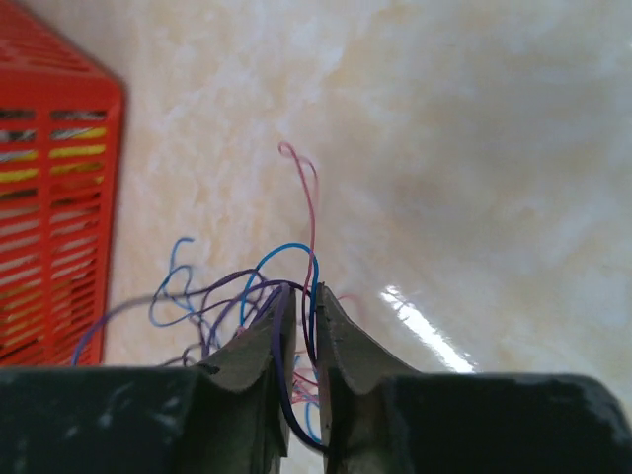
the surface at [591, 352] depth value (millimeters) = 162
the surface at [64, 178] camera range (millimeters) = 285
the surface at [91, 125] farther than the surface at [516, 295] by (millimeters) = 106
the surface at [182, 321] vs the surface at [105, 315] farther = surface at [105, 315]
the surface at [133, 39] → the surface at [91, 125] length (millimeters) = 70
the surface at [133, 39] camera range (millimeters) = 274
